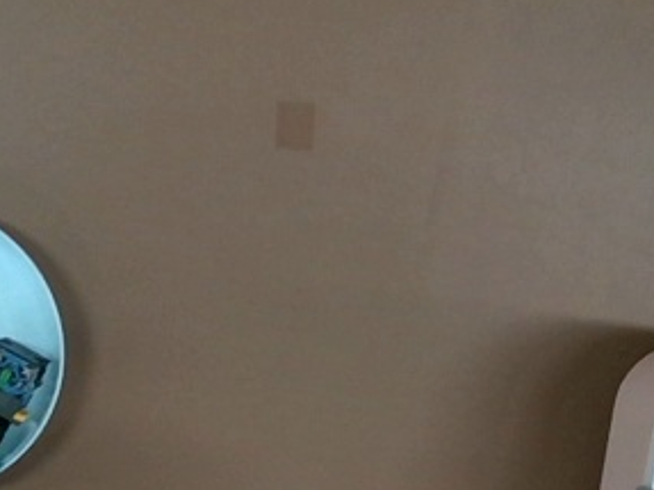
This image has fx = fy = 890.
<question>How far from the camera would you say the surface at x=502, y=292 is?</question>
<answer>Around 56.5 centimeters.</answer>
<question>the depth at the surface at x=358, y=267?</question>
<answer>Around 56.1 centimeters.</answer>
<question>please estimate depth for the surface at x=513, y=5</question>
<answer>Around 56.2 centimeters.</answer>
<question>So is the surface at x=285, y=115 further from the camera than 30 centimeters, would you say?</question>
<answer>Yes.</answer>
